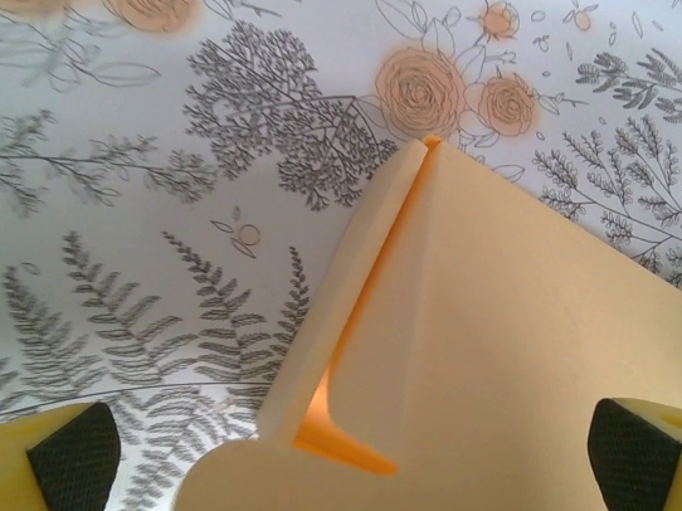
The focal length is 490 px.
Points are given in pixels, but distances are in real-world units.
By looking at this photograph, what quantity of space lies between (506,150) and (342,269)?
3.78 inches

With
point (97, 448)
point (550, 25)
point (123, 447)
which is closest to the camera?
point (97, 448)

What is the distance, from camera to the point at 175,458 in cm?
15.9

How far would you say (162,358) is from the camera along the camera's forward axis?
161mm

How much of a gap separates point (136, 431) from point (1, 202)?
0.272 feet

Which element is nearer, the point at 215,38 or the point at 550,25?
the point at 215,38

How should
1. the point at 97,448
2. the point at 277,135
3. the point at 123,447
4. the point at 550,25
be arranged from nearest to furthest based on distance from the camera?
1. the point at 97,448
2. the point at 123,447
3. the point at 277,135
4. the point at 550,25

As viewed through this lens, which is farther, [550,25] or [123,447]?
[550,25]

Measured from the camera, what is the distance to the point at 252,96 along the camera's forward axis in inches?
6.96

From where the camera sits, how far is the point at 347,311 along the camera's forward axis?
0.513 feet

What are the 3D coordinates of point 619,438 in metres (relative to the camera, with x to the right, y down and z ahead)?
(0.048, 0.032, 0.084)

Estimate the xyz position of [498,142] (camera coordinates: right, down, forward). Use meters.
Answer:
(0.067, -0.048, 0.208)

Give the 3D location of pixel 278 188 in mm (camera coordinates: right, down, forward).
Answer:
(-22, -24, 177)

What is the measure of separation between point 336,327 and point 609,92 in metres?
0.180

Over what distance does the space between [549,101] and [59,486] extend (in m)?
0.224

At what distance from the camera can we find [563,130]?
21.9 cm

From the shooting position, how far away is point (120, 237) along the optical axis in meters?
0.159

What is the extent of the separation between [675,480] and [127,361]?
0.476 ft

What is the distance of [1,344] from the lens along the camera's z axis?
0.147 metres

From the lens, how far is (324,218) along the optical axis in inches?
7.14

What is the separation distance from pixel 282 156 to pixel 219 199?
0.028m

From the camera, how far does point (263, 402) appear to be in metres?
0.169

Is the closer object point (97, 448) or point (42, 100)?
point (97, 448)
